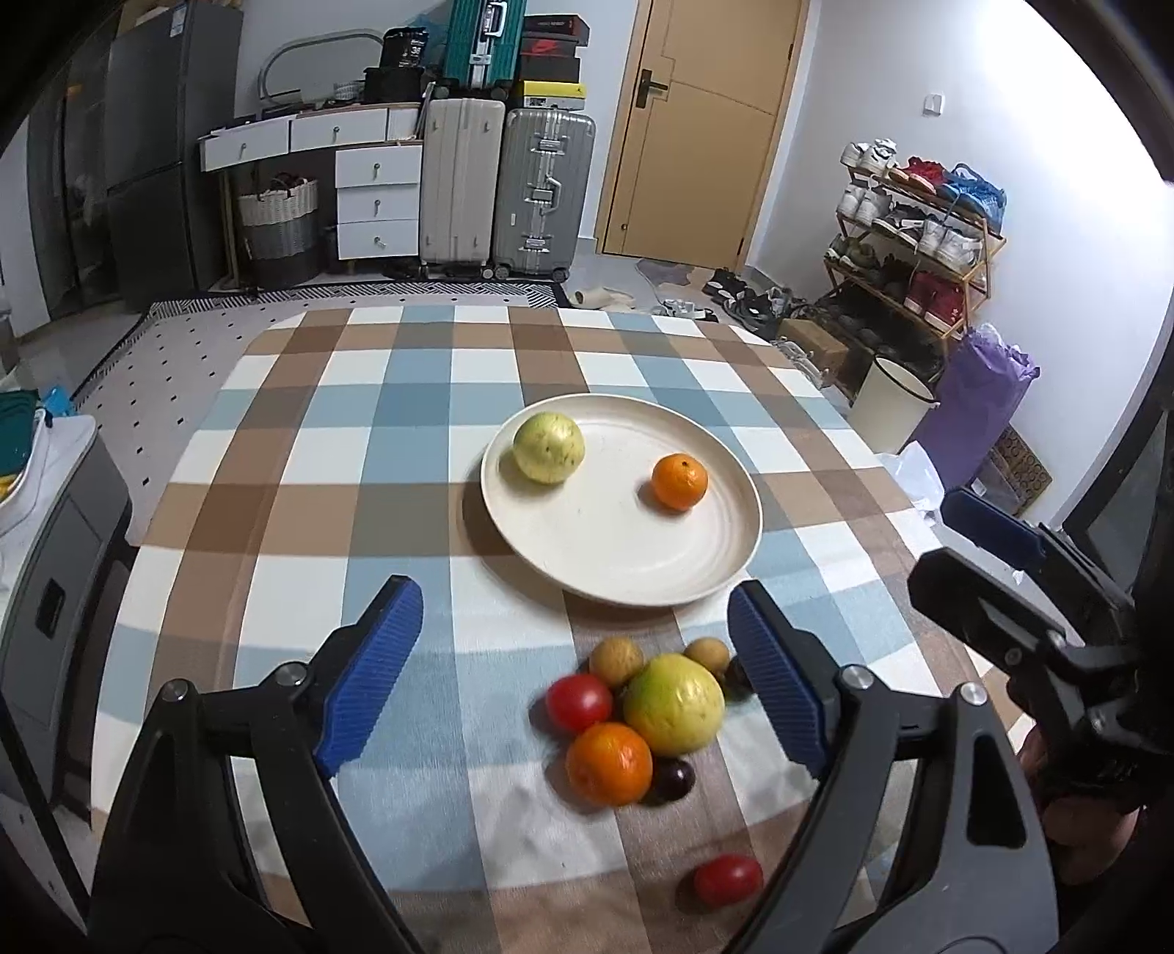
**Which is narrower in reality: the cream plate near (596, 531) or the small orange near (609, 759)?**
The small orange

**Toward the small orange near (609, 759), how far does the large yellow-green fruit near (674, 704) need to go in each camera direction: left/right, up/down, forward/back? In millimetres, please.**
30 mm left, 17 mm down, 17 mm back

**If someone slid the large yellow-green fruit near (674, 704) over to the cream plate near (596, 531), would it travel up or down in the frame?**
Up

**If the robot picked up the cream plate near (596, 531), which way would it have to carry it in the image to reach the red tomato near (577, 704), down or up?**
Down

**The cream plate near (596, 531) is the target. Does the small orange near (609, 759) need to go farther from the camera or closer to it to reach it? Answer with one word.**
Farther

